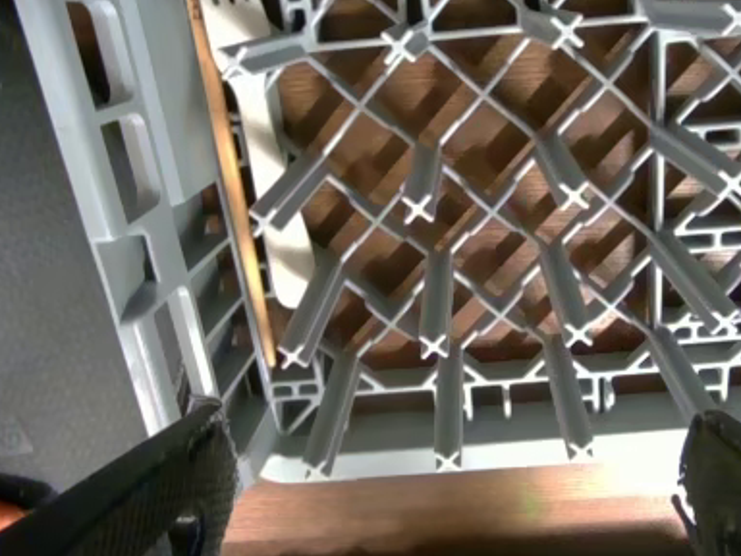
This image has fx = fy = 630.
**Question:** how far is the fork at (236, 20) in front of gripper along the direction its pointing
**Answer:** 18.8 centimetres in the pointing direction.

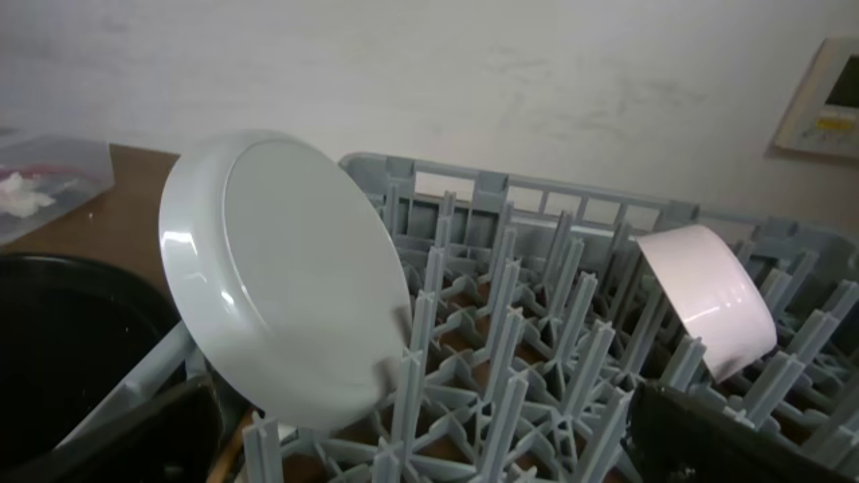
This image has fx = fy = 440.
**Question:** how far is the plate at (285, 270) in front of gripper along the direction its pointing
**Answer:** 12.0 centimetres in the pointing direction.

